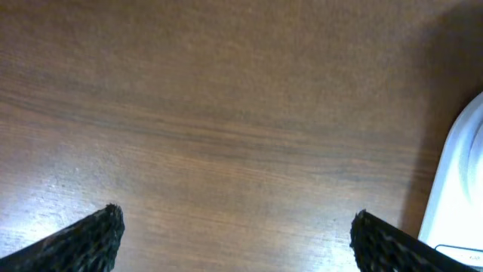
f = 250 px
How far should the end effector advance along its axis to be level with the scale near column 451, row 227? Tell me briefly. The scale: 87 millimeters.
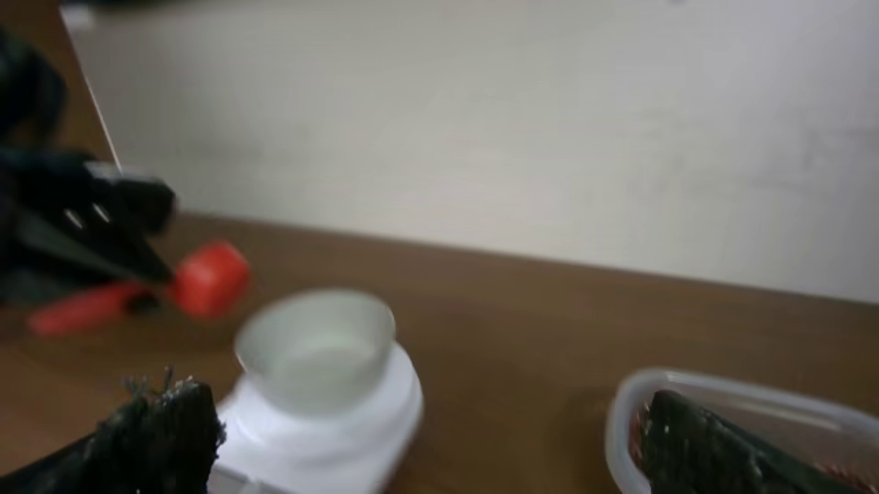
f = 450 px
How far should the end effector advance along its axis to be level with the scale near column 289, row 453? Tell me briefly. The scale: 144 millimeters.
